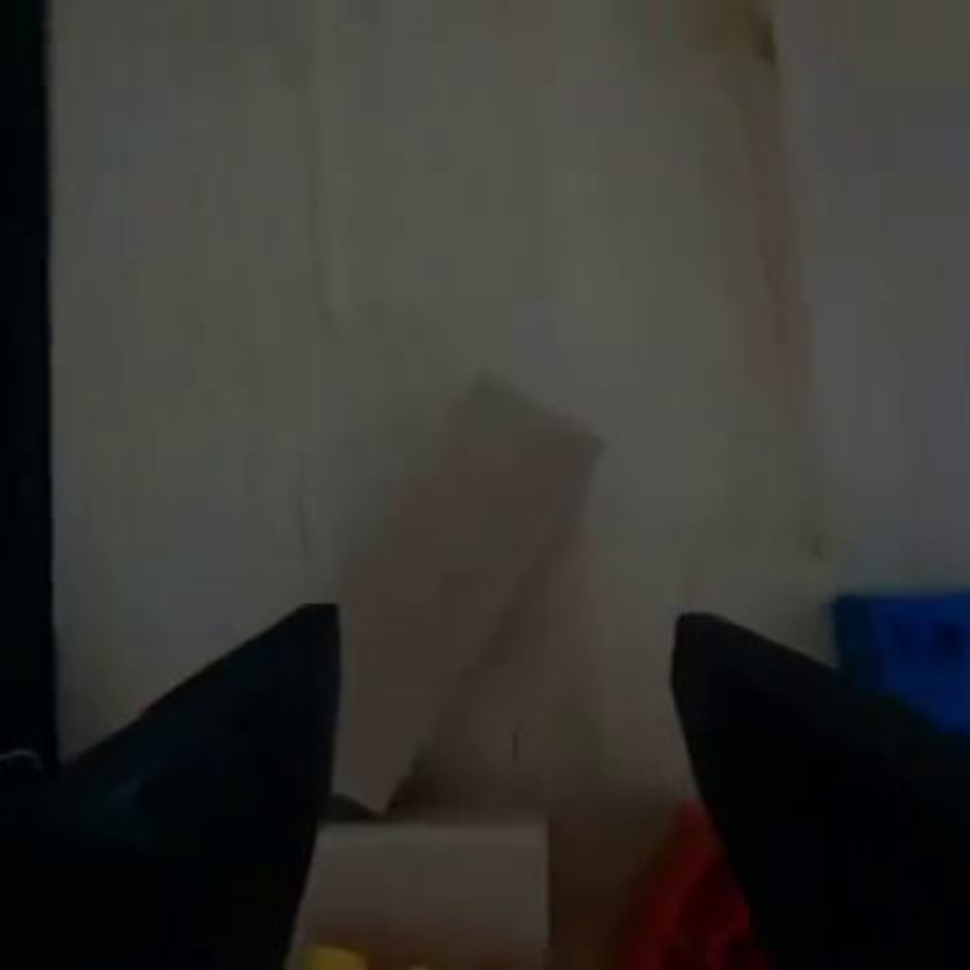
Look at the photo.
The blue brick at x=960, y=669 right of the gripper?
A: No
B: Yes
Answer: B
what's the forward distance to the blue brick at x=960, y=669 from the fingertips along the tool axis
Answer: 2.3 cm
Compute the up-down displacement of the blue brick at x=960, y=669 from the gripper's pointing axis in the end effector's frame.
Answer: Down: 1.9 cm
